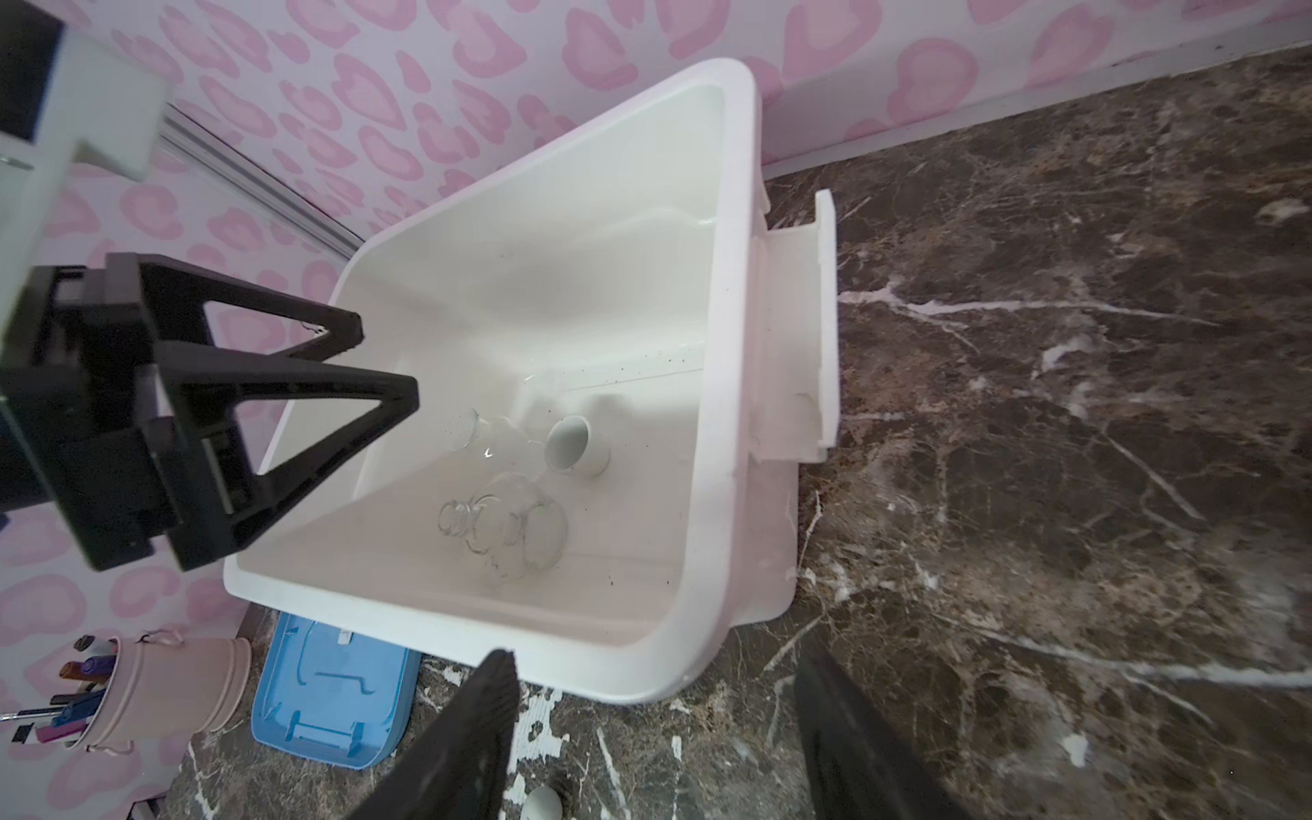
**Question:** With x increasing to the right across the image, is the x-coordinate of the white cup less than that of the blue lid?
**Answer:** no

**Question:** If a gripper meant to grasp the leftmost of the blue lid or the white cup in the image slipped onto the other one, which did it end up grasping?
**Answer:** the white cup

